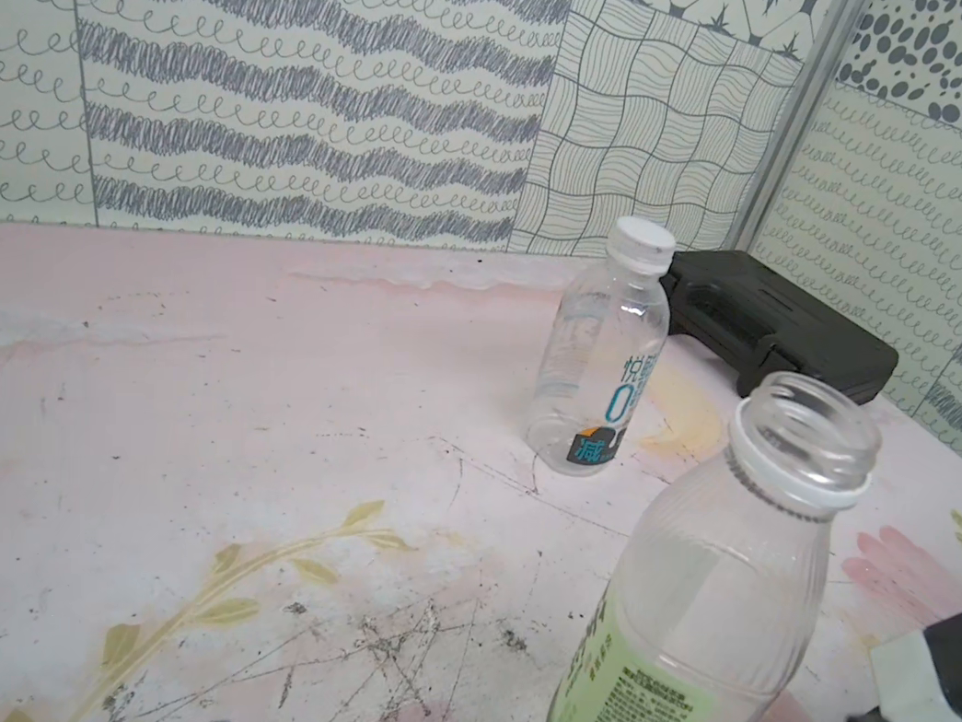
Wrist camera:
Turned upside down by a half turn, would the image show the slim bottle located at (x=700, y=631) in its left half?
yes

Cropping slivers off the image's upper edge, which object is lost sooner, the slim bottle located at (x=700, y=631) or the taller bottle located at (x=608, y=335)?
the taller bottle

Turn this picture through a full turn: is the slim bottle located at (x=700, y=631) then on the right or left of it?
right

